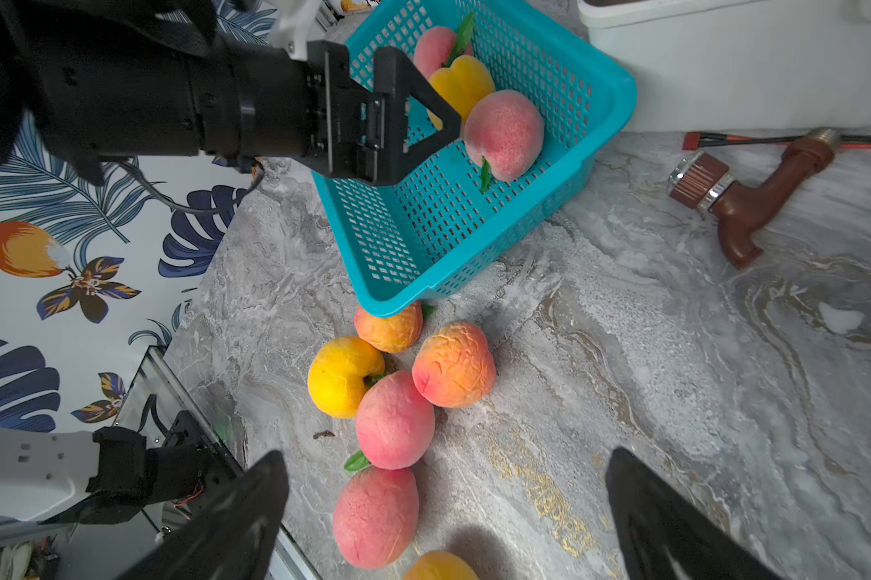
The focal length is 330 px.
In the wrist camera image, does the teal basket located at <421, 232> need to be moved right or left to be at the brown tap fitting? right
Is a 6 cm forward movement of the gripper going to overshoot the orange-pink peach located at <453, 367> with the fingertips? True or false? false
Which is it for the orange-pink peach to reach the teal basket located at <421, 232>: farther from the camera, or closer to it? farther
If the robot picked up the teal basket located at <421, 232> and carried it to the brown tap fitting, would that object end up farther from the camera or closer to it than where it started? closer
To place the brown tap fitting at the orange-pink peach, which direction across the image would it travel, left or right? left
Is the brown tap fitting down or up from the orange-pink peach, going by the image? up
